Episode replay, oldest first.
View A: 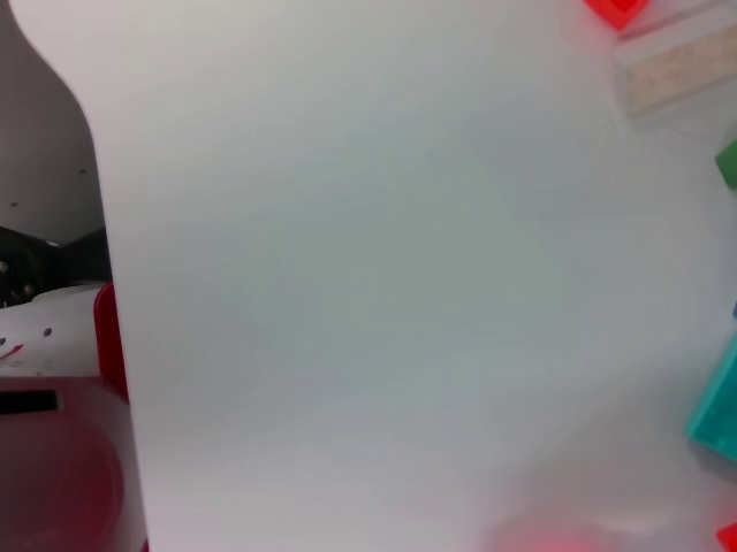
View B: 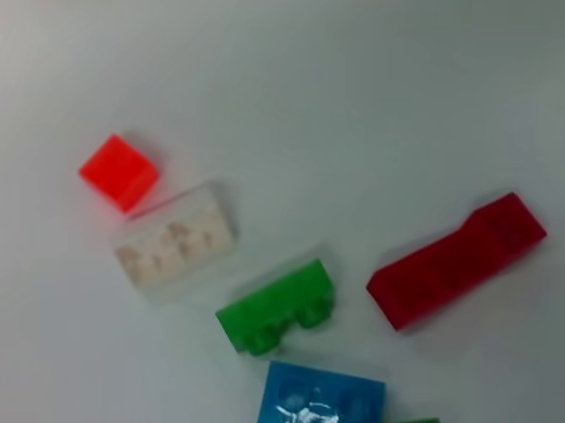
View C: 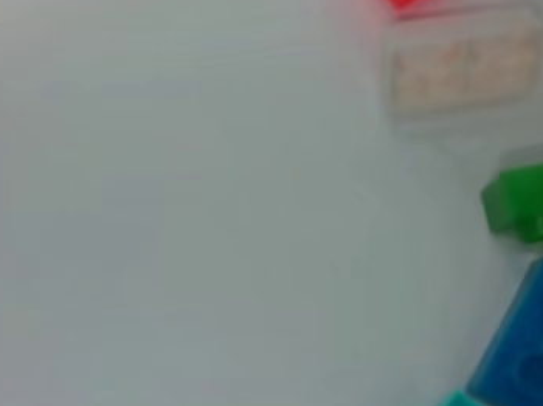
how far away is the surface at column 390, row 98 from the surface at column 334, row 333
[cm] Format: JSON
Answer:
{"result_cm": 5.2}
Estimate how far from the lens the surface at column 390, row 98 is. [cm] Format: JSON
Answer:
{"result_cm": 20.6}
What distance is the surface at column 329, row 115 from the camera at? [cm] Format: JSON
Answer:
{"result_cm": 20.7}
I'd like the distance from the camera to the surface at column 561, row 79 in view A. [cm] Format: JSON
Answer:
{"result_cm": 19.9}
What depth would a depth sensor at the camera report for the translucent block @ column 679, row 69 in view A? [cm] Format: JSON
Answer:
{"result_cm": 19.3}
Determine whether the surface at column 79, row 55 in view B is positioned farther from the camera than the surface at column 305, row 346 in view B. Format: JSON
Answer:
{"result": true}
